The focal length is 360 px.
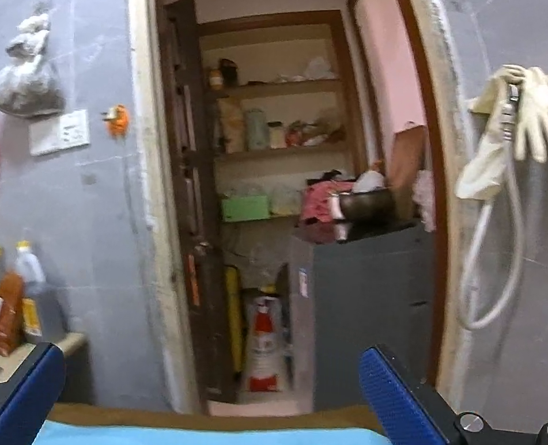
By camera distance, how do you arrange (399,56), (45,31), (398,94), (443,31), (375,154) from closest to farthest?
(45,31), (443,31), (399,56), (398,94), (375,154)

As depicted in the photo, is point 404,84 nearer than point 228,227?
Yes

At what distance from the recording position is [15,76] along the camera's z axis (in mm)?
621

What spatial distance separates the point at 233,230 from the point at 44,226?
1334mm

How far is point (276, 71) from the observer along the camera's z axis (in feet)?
6.733

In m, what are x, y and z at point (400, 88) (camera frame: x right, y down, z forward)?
(0.571, -0.582, 1.411)

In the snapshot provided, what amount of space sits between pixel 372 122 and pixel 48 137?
1.620 metres

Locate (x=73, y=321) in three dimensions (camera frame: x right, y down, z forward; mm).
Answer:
(-500, 251, 767)

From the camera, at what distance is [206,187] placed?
1562mm

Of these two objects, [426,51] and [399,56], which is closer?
[426,51]

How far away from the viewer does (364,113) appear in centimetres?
191.2

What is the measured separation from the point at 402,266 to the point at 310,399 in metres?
0.600

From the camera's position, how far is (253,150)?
2.021 meters

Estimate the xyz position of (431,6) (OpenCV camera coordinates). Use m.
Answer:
(0.425, -0.542, 0.713)

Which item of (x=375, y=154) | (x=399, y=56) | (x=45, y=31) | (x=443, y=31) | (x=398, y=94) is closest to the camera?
(x=45, y=31)

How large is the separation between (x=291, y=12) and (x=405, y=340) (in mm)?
1857

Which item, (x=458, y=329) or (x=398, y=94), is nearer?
(x=458, y=329)

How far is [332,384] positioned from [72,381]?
2.865 ft

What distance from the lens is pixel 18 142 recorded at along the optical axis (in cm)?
72.1

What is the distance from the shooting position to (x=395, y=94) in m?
1.486

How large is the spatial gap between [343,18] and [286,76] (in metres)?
0.533

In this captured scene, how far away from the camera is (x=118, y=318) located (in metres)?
0.771

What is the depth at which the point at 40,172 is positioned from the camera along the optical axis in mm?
732
